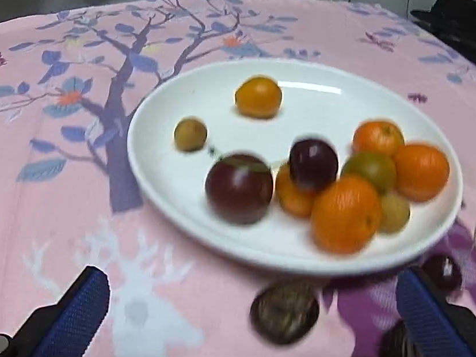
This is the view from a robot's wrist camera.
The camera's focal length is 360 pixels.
In a selfie-style mirrored version of this photo, is the white plate @ (325, 101) on the right side?
=> no
After exchanging the two side halves of this picture, would the left half contain the dark purple plum @ (312, 160)?
=> yes
